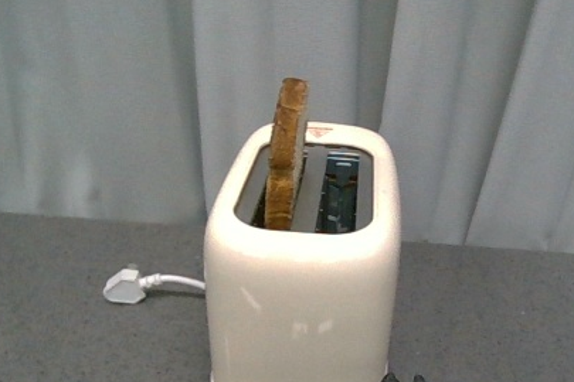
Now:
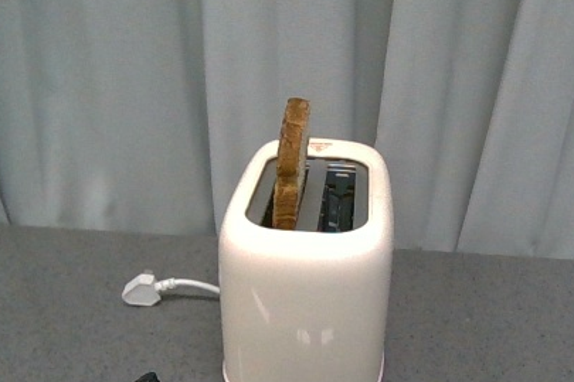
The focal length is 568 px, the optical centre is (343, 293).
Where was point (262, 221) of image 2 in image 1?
[253, 219]
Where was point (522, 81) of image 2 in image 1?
[542, 61]
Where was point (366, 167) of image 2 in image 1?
[370, 156]
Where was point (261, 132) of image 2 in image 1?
[256, 114]
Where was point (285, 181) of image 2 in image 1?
[279, 175]
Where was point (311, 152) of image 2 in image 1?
[309, 138]
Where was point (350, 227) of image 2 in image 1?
[353, 226]
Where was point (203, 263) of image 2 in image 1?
[193, 256]
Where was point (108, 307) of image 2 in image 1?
[88, 305]
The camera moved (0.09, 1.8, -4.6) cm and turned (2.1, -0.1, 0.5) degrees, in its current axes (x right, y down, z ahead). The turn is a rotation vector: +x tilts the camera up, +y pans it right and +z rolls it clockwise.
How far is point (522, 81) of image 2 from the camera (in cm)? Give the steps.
Match in image 1: (542, 61)
Lens distortion: small
With the camera's turn undone = (542, 61) rotated by (-2.1, 0.1, -0.5) degrees = (538, 83)
Shift in x = 538 - 522 = 16 px
Pixels from centre = 538 - 343 = 195 px
Depth = (focal length × move right - pixels from centre × move ahead) / shift = (568 × 0.09 - 195 × (-4.6)) / 16 = (51.12 - (-897)) / 16 = 948.12 / 16 = 59.3 cm
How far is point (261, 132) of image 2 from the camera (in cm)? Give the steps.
Match in image 1: (256, 114)
Lens distortion: small
With the camera's turn undone = (256, 114) rotated by (-2.1, 0.1, -0.5) degrees = (256, 137)
Shift in x = 256 - 261 = -5 px, too small to triangulate
Depth ≈ 64.0 cm
